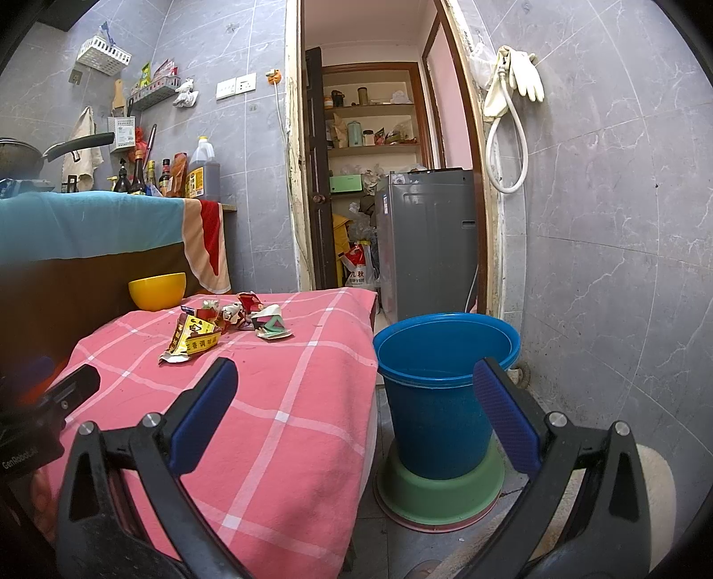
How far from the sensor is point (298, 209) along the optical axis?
910 mm

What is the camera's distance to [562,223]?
2.096 ft

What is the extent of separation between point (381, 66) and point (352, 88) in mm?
339

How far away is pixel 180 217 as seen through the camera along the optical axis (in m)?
0.576

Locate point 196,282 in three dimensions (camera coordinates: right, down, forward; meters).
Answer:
(-0.434, -0.003, 0.680)

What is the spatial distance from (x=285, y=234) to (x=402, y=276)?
2.051 ft

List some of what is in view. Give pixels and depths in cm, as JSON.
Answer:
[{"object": "blue bucket", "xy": [446, 383], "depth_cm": 33.0}, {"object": "green basin", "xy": [439, 495], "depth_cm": 40.1}, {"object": "grey washing machine", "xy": [426, 250], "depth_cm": 128.3}]

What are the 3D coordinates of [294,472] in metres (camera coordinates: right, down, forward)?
(-0.039, 0.127, 0.149)

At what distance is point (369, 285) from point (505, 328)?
1.428 m

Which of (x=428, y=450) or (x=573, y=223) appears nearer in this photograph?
(x=428, y=450)

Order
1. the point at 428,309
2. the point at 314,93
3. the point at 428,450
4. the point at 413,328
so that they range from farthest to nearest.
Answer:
the point at 314,93 → the point at 428,309 → the point at 413,328 → the point at 428,450

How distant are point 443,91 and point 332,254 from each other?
4.676 ft

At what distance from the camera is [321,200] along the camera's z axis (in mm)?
1678

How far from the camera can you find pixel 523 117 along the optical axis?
0.700 meters

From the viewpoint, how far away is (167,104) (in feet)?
2.654

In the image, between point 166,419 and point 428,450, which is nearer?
point 166,419

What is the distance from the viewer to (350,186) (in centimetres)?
194.8

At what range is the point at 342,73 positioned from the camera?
184.5cm
